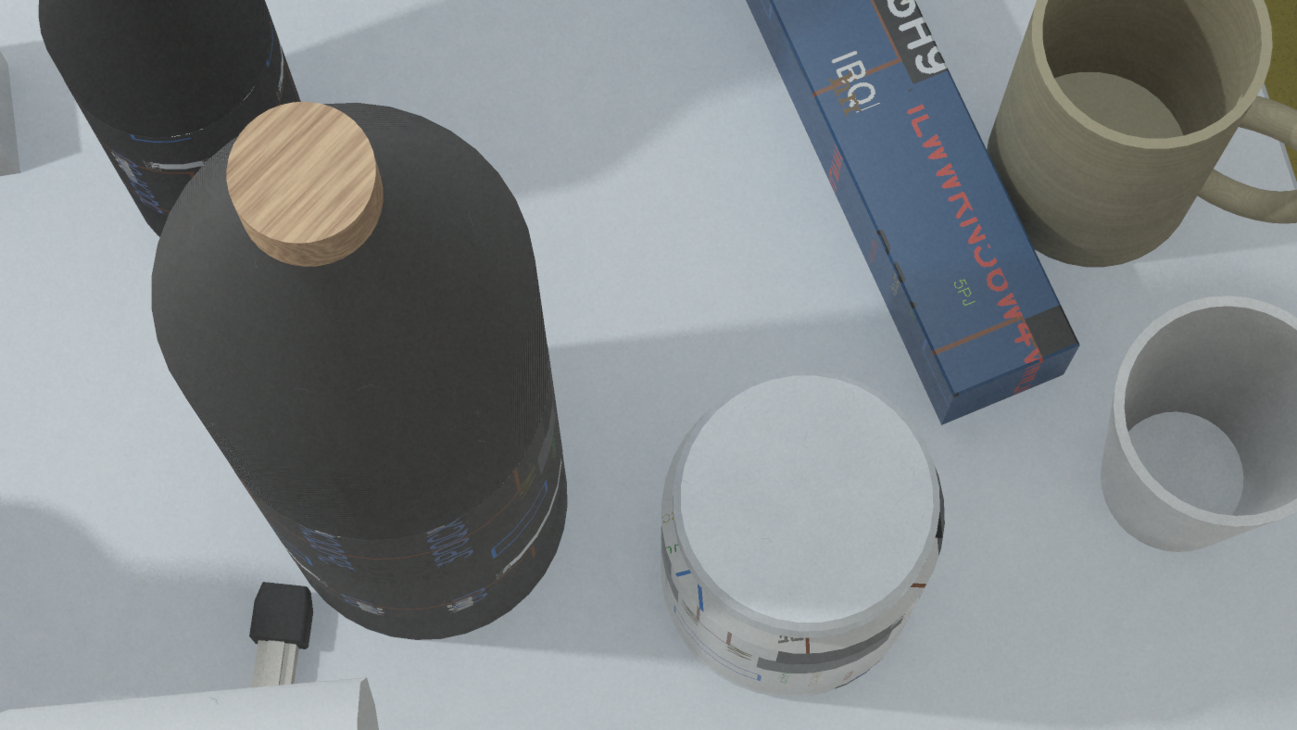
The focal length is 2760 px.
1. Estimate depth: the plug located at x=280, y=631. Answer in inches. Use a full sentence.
The plug located at x=280, y=631 is at a depth of 32.7 inches.
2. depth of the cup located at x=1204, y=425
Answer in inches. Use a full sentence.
The cup located at x=1204, y=425 is at a depth of 33.7 inches.
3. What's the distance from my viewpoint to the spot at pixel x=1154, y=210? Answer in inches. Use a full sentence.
The spot at pixel x=1154, y=210 appears at a camera distance of 32.4 inches.
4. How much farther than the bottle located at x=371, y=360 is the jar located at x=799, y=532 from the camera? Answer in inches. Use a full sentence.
With the bottle located at x=371, y=360 set to zero depth, the jar located at x=799, y=532 sits at 5.7 inches.
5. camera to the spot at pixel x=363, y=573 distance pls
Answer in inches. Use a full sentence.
The spot at pixel x=363, y=573 appears at a camera distance of 29.2 inches.
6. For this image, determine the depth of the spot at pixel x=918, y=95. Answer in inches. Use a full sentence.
The range from the camera to the spot at pixel x=918, y=95 is 33.5 inches.
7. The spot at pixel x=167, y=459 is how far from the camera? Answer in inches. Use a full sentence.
The image puts the spot at pixel x=167, y=459 at a depth of 33.8 inches.
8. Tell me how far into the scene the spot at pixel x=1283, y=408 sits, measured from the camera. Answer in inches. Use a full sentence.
Looking through the camera, the spot at pixel x=1283, y=408 is about 31.9 inches away.
